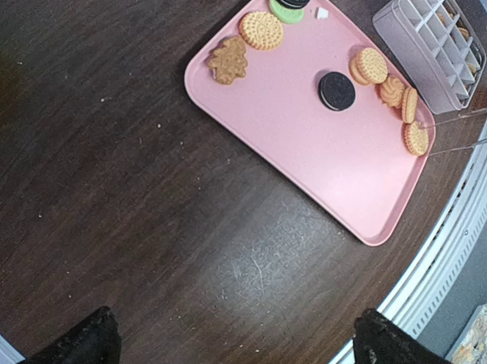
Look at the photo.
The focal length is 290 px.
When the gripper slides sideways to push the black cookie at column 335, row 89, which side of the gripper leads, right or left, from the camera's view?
right
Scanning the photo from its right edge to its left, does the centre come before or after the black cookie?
after
